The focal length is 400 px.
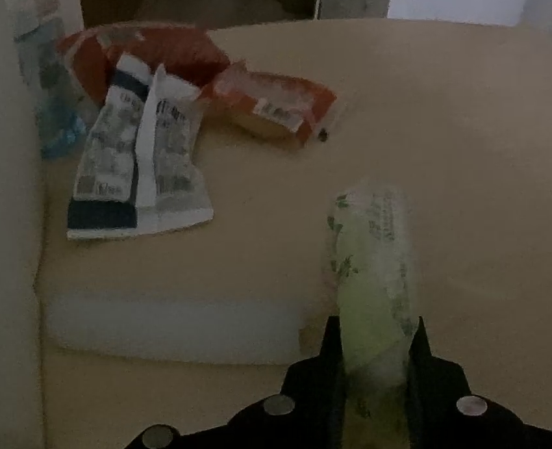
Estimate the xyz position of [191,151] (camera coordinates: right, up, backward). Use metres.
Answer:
(-0.051, 0.042, -0.231)

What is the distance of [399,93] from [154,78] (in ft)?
0.586

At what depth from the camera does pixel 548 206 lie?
19.6 cm

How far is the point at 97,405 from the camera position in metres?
0.134

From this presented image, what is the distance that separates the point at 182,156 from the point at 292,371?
0.149 m

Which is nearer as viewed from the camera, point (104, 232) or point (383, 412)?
point (383, 412)

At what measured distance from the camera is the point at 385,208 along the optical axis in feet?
0.422

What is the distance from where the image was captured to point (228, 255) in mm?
182

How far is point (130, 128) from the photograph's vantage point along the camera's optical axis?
217 millimetres

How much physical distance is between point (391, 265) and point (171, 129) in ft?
0.520

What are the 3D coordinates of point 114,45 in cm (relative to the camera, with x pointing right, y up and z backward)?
(-11.0, 11.2, -22.6)

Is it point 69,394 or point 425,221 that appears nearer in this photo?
point 69,394

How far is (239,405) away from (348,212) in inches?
3.09

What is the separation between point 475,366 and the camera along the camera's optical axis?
0.445 ft

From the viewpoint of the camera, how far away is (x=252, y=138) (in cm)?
24.4

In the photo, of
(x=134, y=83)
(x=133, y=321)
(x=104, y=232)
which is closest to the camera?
(x=133, y=321)

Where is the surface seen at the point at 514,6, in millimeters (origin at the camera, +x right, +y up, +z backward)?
(1051, 1046, -1427)

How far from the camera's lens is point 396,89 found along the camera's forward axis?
0.288 m

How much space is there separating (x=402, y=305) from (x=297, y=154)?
0.461ft

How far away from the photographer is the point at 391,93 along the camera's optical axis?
11.19 inches

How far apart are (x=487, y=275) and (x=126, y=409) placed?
0.166 meters

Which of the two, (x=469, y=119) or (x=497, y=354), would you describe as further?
(x=469, y=119)

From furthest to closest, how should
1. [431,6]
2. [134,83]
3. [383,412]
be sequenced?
1. [431,6]
2. [134,83]
3. [383,412]
